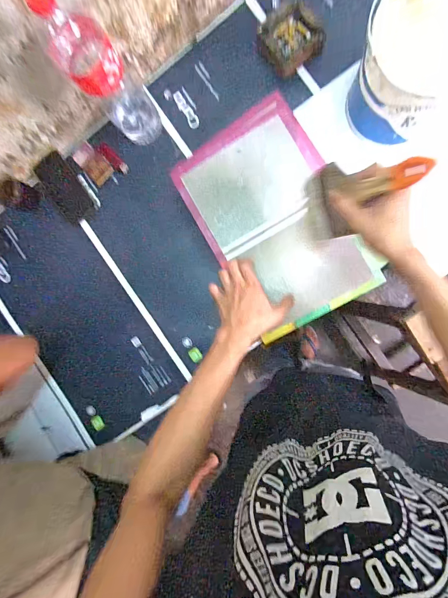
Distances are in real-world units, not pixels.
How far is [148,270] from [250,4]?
627mm

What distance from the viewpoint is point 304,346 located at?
4.605ft

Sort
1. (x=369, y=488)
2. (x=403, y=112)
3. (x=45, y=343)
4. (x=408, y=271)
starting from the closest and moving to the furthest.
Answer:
(x=369, y=488)
(x=408, y=271)
(x=403, y=112)
(x=45, y=343)

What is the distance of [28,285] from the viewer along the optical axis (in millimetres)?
794

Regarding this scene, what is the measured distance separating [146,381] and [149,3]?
763 millimetres

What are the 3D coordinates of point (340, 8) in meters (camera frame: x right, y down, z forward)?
(0.248, -0.614, 0.627)

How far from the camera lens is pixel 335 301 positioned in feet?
1.768

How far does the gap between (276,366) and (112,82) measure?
1162 mm

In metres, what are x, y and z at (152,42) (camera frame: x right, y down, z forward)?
(-0.151, -0.549, 0.648)

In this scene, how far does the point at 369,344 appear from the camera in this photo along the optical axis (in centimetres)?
127.9

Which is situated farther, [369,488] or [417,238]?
[417,238]

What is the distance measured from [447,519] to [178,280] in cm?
58.7

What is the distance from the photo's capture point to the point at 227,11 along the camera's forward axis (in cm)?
66.9

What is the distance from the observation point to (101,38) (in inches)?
17.67

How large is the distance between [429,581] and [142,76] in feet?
3.026

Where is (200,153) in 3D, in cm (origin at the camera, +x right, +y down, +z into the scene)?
(-4.5, -27.5, 57.4)

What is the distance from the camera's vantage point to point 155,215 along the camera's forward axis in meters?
0.708

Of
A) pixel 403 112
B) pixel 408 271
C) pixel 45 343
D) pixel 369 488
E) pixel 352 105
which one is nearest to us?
pixel 369 488

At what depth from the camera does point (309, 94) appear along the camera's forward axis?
0.643 m

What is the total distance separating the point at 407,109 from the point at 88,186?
0.668 meters

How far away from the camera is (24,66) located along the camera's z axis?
552 millimetres

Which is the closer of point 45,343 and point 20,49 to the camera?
point 20,49
